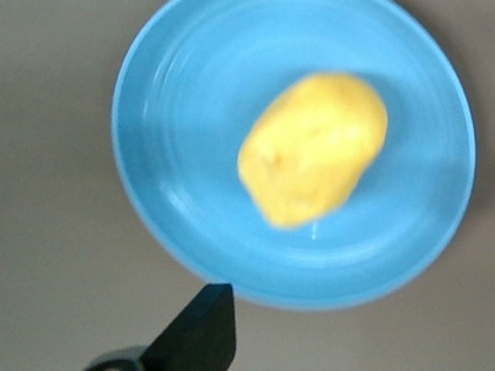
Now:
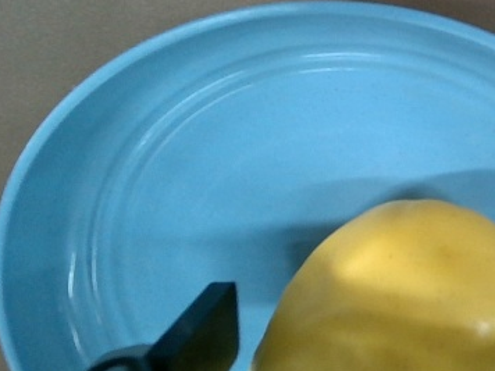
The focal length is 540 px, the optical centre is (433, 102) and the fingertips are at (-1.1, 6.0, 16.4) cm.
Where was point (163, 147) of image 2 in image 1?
[210, 36]
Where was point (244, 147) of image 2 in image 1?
[252, 43]
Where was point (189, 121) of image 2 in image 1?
[226, 24]
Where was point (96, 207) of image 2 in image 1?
[171, 60]
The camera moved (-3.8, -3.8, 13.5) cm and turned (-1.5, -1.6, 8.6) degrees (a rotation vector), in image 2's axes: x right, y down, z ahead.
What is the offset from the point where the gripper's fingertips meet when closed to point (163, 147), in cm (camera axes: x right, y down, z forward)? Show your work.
Match in image 1: (210, 36)
Lens distortion: small
With the camera's turn undone = (210, 36) rotated by (1.5, 1.6, -8.6) degrees = (219, 55)
Parallax in y = 55 − 147 = -92 px
Pixels from centre = 55 − 102 = -47 px
Depth = (focal length × move down − pixels from centre × move ahead) ÷ parallax = (540 × (-3.8) − (-47) × 13.5) ÷ (-92) = (-2052 − (-634.5)) ÷ (-92) = -1417.5 ÷ (-92) = 15.4 cm
Right of the camera = (x − centre x) × depth ÷ focal length = (163 − 433) × 15.4 ÷ 540 = -7.7 cm
Down from the camera = (y − centre y) × depth ÷ focal length = (147 − 102) × 15.4 ÷ 540 = 1.3 cm
Offset = (right, down, depth) − fingertips = (-7.7, 1.3, 15.4) − (-1.1, 6.0, 16.4) = (-6.6, -4.7, -1.0) cm
Is that point where the fingertips would close? no
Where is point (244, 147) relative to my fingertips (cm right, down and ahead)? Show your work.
Match in image 1: (252, 43)
Lens distortion: small
With the camera's turn undone = (252, 43) rotated by (1.5, 1.6, -8.6) degrees = (260, 56)
Parallax in y = 56 − 147 = -91 px
Pixels from centre = 56 − 102 = -46 px
Depth = (focal length × move down − pixels from centre × move ahead) ÷ parallax = (540 × (-3.8) − (-46) × 13.5) ÷ (-91) = (-2052 − (-621)) ÷ (-91) = -1431 ÷ (-91) = 15.7 cm
Right of the camera = (x − centre x) × depth ÷ focal length = (244 − 433) × 15.7 ÷ 540 = -5.5 cm
Down from the camera = (y − centre y) × depth ÷ focal length = (147 − 102) × 15.7 ÷ 540 = 1.3 cm
Offset = (right, down, depth) − fingertips = (-5.5, 1.3, 15.7) − (-1.1, 6.0, 16.4) = (-4.4, -4.7, -0.7) cm
Is that point where the fingertips would close? no
